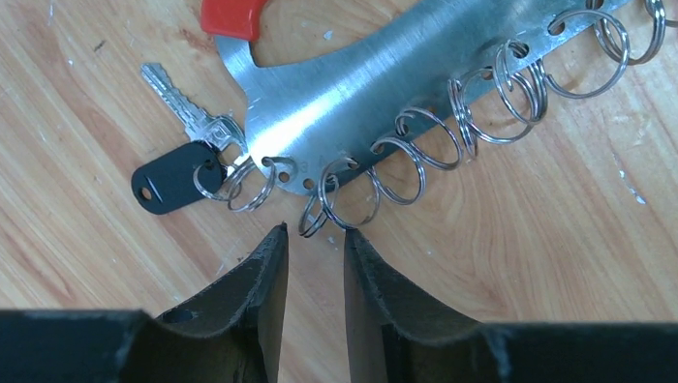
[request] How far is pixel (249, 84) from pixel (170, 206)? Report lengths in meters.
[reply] 0.064 m
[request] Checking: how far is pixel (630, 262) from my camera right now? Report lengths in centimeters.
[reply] 13.4 cm
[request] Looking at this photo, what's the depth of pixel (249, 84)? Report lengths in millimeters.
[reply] 143 mm
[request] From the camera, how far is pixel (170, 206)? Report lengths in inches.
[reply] 6.7 in
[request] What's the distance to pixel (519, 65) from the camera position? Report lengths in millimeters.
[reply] 120 mm
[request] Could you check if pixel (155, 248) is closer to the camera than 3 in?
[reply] No
